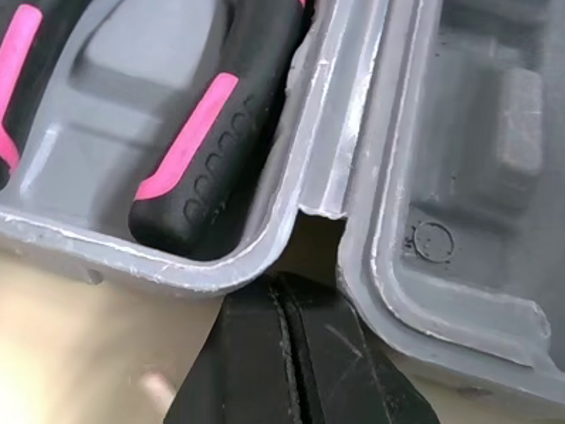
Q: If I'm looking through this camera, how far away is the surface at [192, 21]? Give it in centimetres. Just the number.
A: 11.3
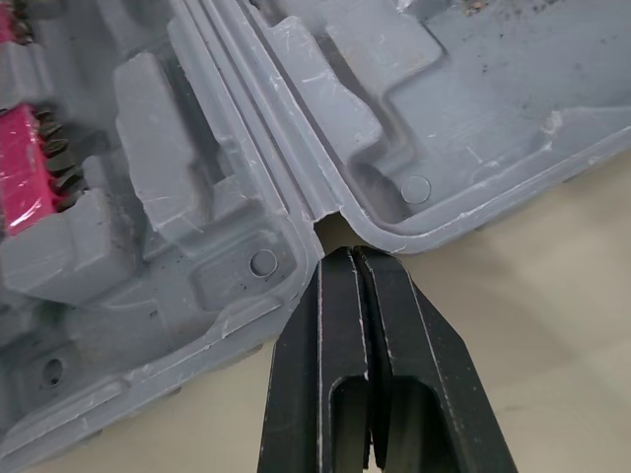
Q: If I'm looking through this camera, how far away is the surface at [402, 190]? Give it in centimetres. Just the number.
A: 10.4
